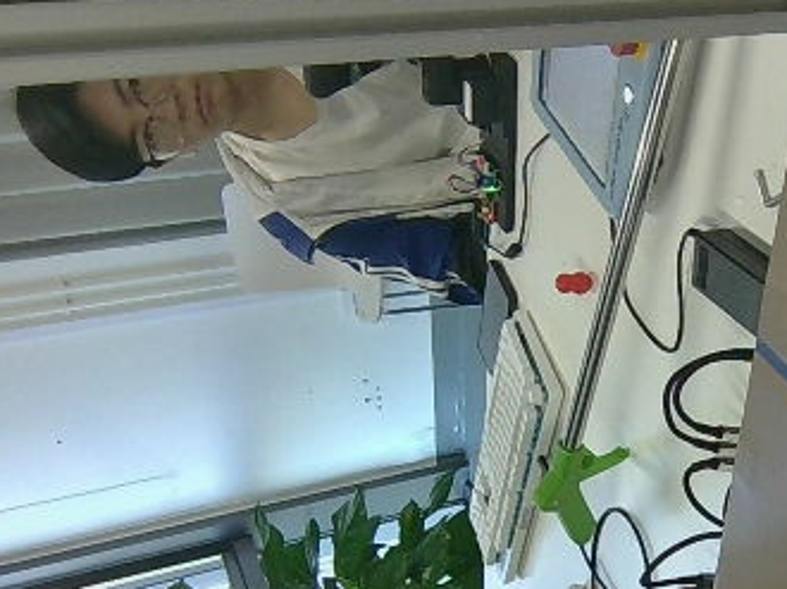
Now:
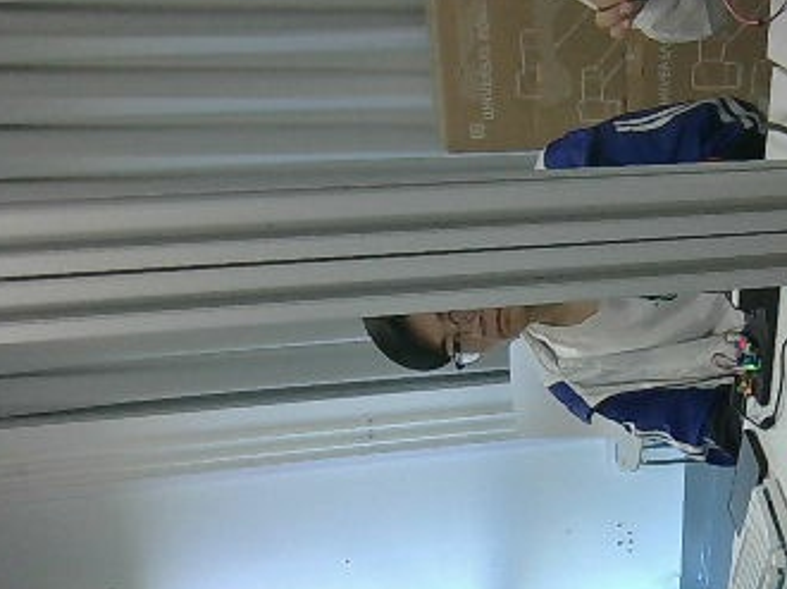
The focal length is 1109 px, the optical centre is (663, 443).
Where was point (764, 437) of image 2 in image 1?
[511, 267]
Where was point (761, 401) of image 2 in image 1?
[505, 228]
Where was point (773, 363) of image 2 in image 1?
[515, 184]
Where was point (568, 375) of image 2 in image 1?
[284, 203]
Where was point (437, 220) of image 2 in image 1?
out of view
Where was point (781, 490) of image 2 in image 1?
[532, 321]
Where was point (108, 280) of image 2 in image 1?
out of view
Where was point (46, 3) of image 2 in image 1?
out of view
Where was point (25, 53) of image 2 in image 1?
out of view
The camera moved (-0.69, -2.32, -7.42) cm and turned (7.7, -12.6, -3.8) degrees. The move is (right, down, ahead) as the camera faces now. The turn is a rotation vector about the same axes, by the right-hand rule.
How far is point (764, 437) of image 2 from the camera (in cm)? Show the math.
In image 1: (511, 267)
Lens distortion: small
Corrected for the turn = (511, 267) rotated by (-7.7, 12.6, 3.8) degrees = (763, 417)
Disparity in y = 417 - 437 = -20 px
Pixels from centre = 417 - 443 = -26 px
Depth = (focal length · move down - pixels from centre · move ahead) / disparity = (1109 · (-2.32) - (-26) · (-7.42)) / (-20) = (-2572.88 - 192.92) / (-20) = -2765.8 / (-20) = 138.3 cm
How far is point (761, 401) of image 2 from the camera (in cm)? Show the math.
In image 1: (505, 228)
Lens distortion: small
Corrected for the turn = (505, 228) rotated by (-7.7, 12.6, 3.8) degrees = (760, 379)
Disparity in y = 379 - 401 = -22 px
Pixels from centre = 379 - 443 = -64 px
Depth = (focal length · move down - pixels from centre · move ahead) / disparity = (1109 · (-2.32) - (-64) · (-7.42)) / (-22) = (-2572.88 - 474.88) / (-22) = -3047.76 / (-22) = 138.5 cm
